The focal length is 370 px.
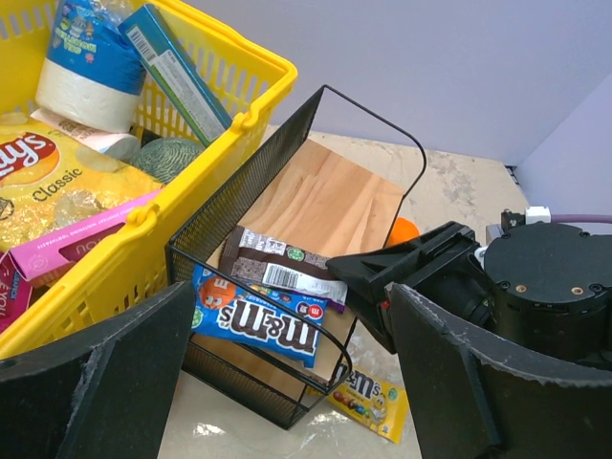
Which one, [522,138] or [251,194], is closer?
[251,194]

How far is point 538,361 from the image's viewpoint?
7.6 cm

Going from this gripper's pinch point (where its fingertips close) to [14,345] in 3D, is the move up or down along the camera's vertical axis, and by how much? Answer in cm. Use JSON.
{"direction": "down", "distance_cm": 3.8}

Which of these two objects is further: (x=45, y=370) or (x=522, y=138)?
(x=522, y=138)

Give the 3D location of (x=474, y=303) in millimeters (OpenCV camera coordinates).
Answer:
(111, 49, 253)

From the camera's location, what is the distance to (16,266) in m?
0.317

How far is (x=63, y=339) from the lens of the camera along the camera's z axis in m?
0.088

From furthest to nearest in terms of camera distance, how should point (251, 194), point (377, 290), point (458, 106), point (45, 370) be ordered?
1. point (458, 106)
2. point (251, 194)
3. point (377, 290)
4. point (45, 370)

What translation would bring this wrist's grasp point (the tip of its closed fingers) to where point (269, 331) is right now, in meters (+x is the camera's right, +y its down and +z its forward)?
(-0.027, 0.056, 0.157)

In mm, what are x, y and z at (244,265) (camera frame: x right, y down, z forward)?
(-63, 31, 348)

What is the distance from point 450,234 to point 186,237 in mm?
207

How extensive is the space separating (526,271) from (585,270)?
24mm

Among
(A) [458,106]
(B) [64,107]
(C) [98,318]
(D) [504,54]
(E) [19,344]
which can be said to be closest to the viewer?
(E) [19,344]

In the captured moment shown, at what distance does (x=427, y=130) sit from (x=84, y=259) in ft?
2.576

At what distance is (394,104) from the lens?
2.577 feet

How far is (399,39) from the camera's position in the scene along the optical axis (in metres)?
0.672

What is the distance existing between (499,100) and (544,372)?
35.15 inches

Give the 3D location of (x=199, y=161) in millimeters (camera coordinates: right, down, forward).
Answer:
(-100, -63, 329)

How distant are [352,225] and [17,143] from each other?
14.54 inches

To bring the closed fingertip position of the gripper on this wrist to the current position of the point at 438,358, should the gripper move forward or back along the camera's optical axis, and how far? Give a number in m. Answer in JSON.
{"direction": "back", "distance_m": 0.049}

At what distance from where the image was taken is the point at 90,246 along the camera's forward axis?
35.1cm

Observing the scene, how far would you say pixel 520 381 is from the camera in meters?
0.062

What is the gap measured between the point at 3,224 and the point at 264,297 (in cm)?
26.2

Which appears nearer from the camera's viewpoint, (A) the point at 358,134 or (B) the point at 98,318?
(B) the point at 98,318

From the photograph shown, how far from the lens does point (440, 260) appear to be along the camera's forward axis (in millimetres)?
284

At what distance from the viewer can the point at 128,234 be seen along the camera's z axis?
259mm

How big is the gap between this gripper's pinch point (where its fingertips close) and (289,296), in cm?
18.5
